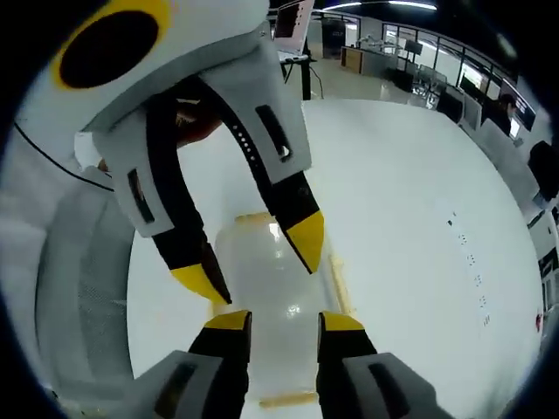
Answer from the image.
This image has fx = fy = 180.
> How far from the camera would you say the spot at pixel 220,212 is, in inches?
11.1 inches
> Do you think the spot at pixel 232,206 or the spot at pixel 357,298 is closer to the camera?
the spot at pixel 357,298
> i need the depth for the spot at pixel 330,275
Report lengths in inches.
8.5 inches
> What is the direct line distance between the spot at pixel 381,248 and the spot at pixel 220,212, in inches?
9.7 inches
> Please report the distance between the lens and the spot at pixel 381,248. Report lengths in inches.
8.9 inches
